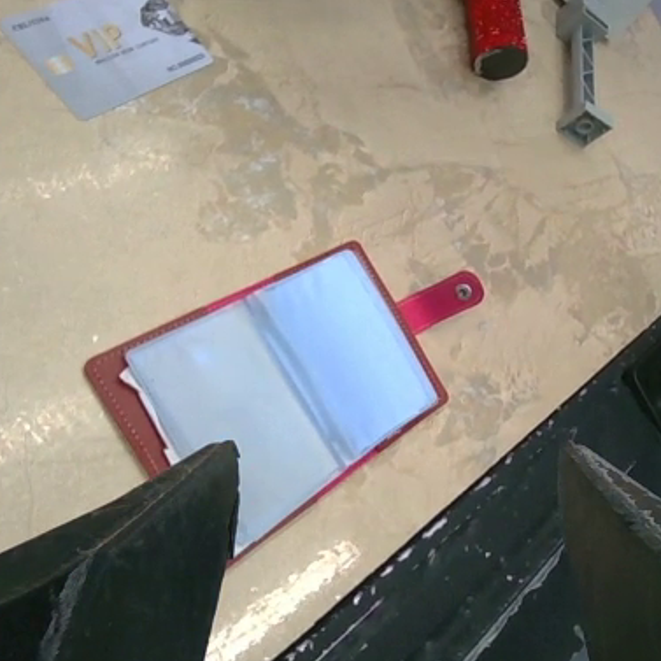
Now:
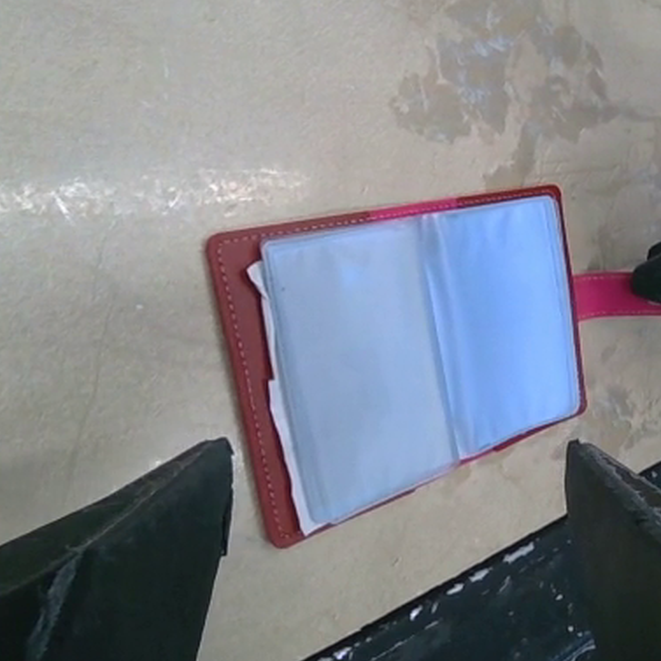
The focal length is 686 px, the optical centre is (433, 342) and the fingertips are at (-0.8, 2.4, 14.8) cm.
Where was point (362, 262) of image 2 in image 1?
[209, 343]
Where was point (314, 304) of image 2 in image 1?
[181, 384]
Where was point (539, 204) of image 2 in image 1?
[341, 258]
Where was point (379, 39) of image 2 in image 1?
[171, 187]
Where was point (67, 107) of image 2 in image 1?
out of view
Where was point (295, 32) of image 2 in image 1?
[104, 204]
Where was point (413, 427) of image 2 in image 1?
[295, 451]
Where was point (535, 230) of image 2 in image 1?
[346, 277]
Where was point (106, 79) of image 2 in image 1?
out of view
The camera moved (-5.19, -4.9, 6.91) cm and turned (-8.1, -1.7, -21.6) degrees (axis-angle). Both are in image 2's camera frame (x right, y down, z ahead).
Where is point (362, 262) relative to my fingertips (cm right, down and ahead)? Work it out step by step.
Same point in image 1: (209, 343)
Lens distortion: small
Without the rotation = (209, 343) rotated by (8.1, 1.7, 21.6) degrees = (261, 168)
Shift in x = 261 - 362 = -101 px
Pixels from centre = 261 - 433 = -172 px
Depth = (focal length * move right - pixels from centre * move ahead) / shift = (686 * (-5.19) - (-172) * 6.91) / (-101) = (-3560.34 - (-1188.52)) / (-101) = -2371.82 / (-101) = 23.5 cm
Right of the camera = (x - centre x) * depth / focal length = (362 - 433) * 23.5 / 686 = -2.4 cm
Down from the camera = (y - centre y) * depth / focal length = (262 - 342) * 23.5 / 686 = -2.7 cm
Offset = (right, down, depth) - fingertips = (-2.4, -2.7, 23.5) - (-0.8, 2.4, 14.8) = (-1.6, -5.1, 8.7) cm
Would closing now pinch that exact spot? no
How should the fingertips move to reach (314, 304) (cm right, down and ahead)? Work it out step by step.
Same point in image 1: (181, 384)
Lens distortion: small
Without the rotation = (181, 384) rotated by (8.1, 1.7, 21.6) degrees = (221, 197)
Shift in y = 197 - 304 = -107 px
Pixels from centre = 197 - 342 = -145 px
Depth = (focal length * move down - pixels from centre * move ahead) / shift = (686 * (-4.9) - (-145) * 6.91) / (-107) = (-3361.4 - (-1001.95)) / (-107) = -2359.45 / (-107) = 22.1 cm
Right of the camera = (x - centre x) * depth / focal length = (314 - 433) * 22.1 / 686 = -3.8 cm
Down from the camera = (y - centre y) * depth / focal length = (304 - 342) * 22.1 / 686 = -1.2 cm
Offset = (right, down, depth) - fingertips = (-3.8, -1.2, 22.1) - (-0.8, 2.4, 14.8) = (-3.0, -3.6, 7.3) cm
Would closing now pinch that exact spot? no
